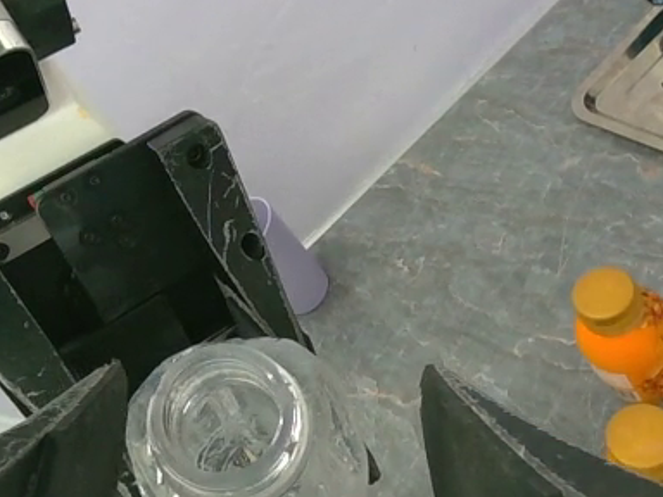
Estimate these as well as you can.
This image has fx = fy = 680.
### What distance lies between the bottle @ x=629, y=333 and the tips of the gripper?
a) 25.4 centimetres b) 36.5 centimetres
b)

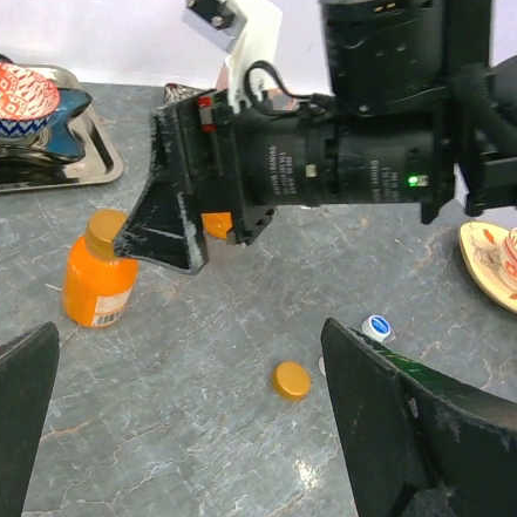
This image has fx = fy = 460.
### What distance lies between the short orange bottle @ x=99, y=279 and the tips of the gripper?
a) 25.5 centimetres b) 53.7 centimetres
a)

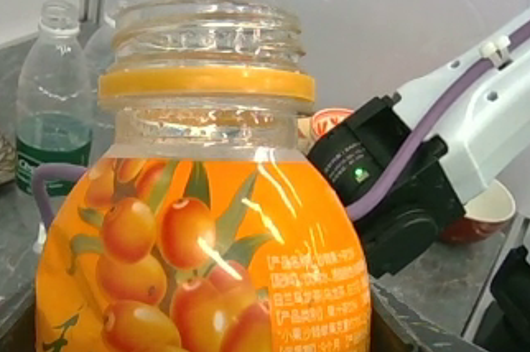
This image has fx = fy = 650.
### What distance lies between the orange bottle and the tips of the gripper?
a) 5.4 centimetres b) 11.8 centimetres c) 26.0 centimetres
a)

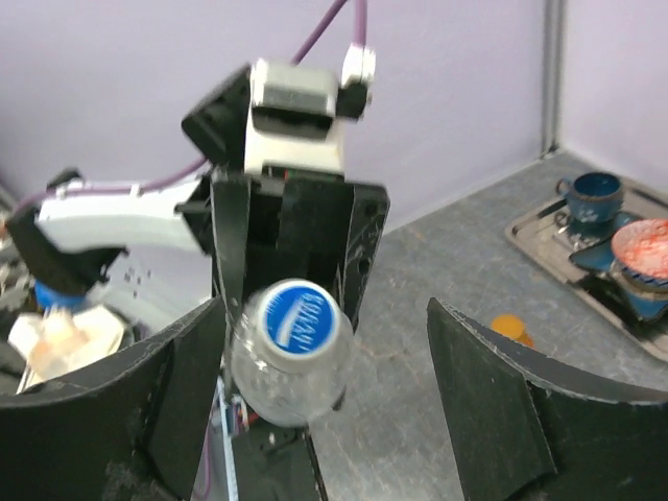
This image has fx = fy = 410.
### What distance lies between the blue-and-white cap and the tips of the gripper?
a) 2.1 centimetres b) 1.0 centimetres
b)

